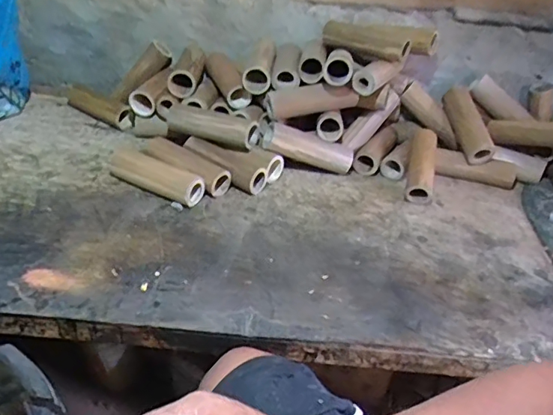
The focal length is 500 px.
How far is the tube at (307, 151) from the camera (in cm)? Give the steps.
Edge pixels: (263, 134), (352, 162)
Actual size ≈ 18.6 cm
Size in the image = sqrt((352 - 263)^2 + (162 - 134)^2) = 93 px
Distance from the camera = focal length * actual size / size in the image = 500 * 18.6 / 93 = 100.0 cm
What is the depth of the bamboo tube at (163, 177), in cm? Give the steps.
Edge pixels: (111, 157), (203, 196)
Actual size ≈ 18.5 cm
Size in the image = sqrt((203 - 111)^2 + (196 - 157)^2) = 100 px
Distance from the camera = focal length * actual size / size in the image = 500 * 18.5 / 100 = 92.5 cm
